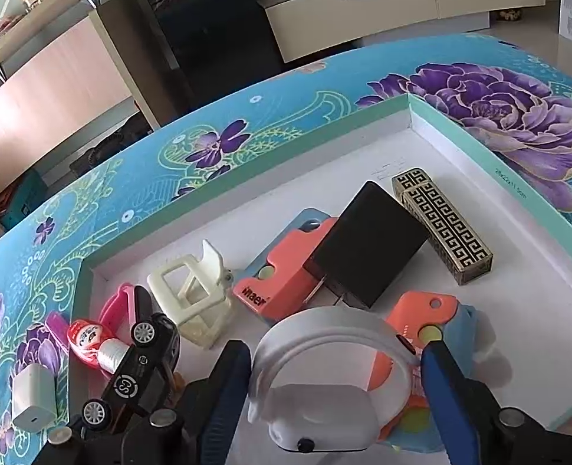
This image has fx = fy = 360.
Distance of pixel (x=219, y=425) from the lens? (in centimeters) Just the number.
8.3
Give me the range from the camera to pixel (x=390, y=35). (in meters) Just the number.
1.252
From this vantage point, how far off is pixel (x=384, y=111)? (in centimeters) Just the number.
25.6
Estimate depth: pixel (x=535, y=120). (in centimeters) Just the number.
22.6
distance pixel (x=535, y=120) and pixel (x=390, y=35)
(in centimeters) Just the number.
126.0
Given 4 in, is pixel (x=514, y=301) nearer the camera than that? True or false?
False.
